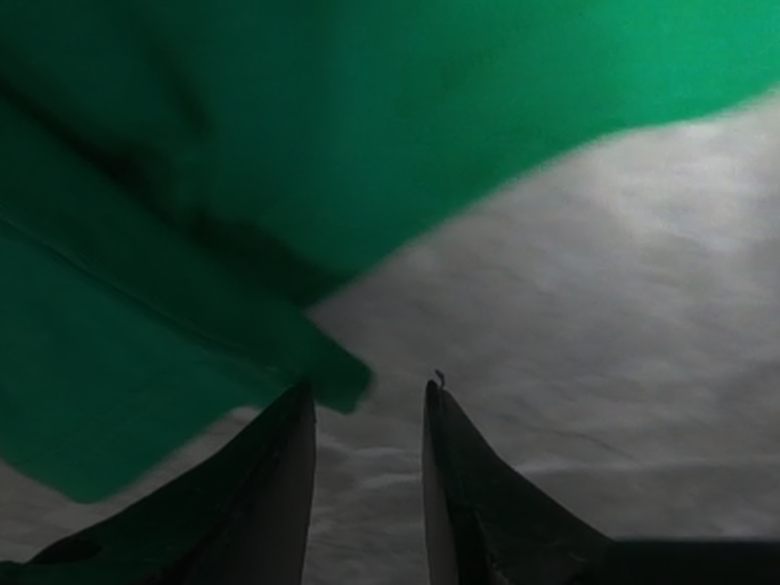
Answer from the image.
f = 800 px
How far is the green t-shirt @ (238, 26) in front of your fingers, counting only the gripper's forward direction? Roughly 32 millimetres.
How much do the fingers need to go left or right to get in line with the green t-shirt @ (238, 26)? 20 millimetres left.
